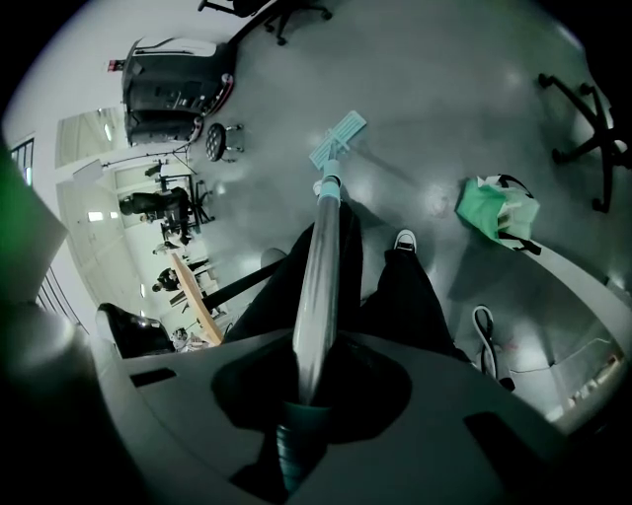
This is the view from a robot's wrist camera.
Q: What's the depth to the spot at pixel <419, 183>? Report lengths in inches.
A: 21.8
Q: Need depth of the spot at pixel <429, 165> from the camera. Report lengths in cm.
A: 49.9
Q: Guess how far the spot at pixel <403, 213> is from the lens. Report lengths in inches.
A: 25.2
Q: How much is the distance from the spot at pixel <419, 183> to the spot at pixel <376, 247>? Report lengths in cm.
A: 37.7
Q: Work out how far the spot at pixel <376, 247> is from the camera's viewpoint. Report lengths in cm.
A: 77.1
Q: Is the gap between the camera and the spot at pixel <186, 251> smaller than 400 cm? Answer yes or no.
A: no
